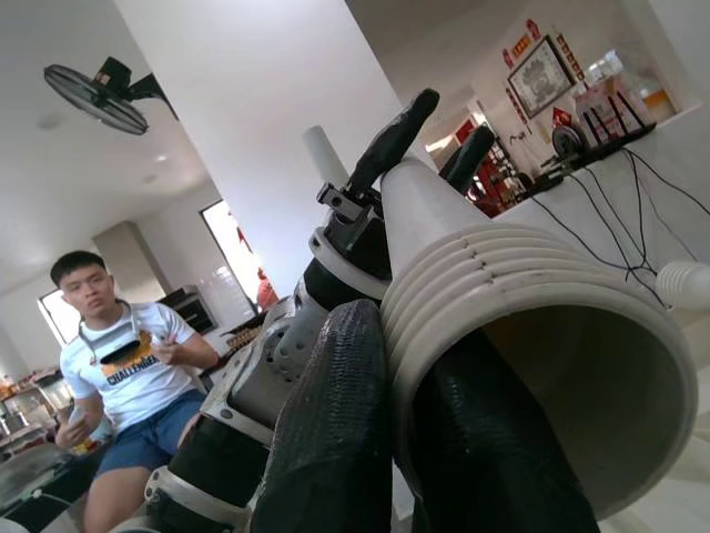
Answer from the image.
How far does the camera sit from the person located at (122, 368)? I need it in cm. A rough figure will do. -> Around 140 centimeters.
Compare the point at (353, 231) with the point at (521, 260): which one is closer to the camera? -> The point at (521, 260).
how far away is the point at (614, 499) from the camera in this shot
I need it in cm. A rough figure will do. -> Around 8 centimeters.
Camera-to-point at (199, 479) range? I need it in cm. A rough figure will do. -> Around 27 centimeters.
Does the point at (190, 436) or the point at (602, 301) sit farther from the camera? -> The point at (190, 436).
The point at (616, 473) is less than 3 centimeters from camera, true? (yes/no) -> No.
